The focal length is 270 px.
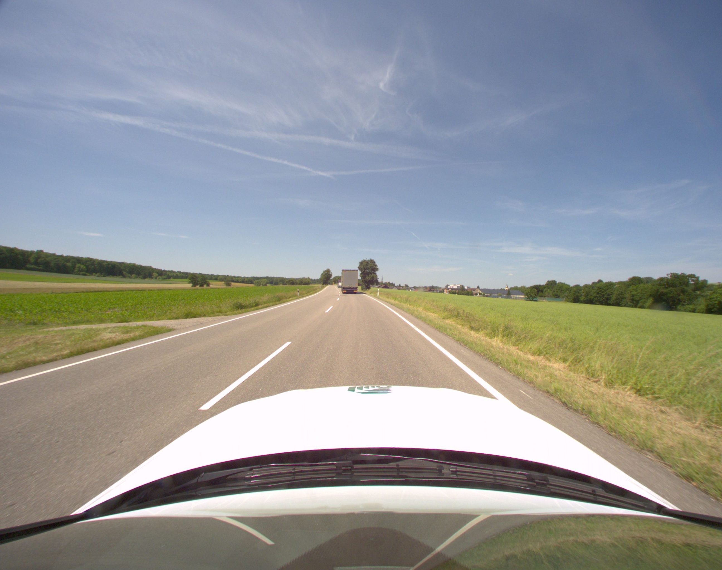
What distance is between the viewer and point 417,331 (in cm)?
850

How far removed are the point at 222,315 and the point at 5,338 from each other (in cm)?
698

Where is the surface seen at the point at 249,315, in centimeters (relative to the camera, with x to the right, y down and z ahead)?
(-597, 164, 1380)

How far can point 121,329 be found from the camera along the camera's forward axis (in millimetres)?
10038

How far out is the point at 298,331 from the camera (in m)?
9.02

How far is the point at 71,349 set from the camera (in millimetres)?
7608

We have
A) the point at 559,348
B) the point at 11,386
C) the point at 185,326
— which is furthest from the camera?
the point at 185,326

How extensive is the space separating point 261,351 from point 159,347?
112 inches

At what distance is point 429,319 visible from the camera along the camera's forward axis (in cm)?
1128

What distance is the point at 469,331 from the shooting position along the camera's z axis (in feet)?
30.8

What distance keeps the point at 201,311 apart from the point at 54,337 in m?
5.36

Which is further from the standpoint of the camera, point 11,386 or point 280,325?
point 280,325

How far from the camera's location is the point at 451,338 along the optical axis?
7.65 metres

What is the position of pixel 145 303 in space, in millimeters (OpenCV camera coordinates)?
(-23168, 2081, 28427)

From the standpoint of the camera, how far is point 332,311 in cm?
1609

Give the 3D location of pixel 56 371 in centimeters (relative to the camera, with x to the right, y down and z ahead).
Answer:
(-574, 162, 501)

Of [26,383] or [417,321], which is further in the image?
[417,321]

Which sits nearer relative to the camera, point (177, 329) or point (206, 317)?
point (177, 329)

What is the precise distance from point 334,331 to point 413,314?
18.2 feet

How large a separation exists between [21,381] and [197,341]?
3275 millimetres

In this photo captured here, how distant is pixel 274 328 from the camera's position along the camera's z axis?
32.3 feet

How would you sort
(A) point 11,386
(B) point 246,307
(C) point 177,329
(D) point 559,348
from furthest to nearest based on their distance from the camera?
(B) point 246,307, (C) point 177,329, (D) point 559,348, (A) point 11,386

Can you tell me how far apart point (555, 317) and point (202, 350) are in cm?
2015
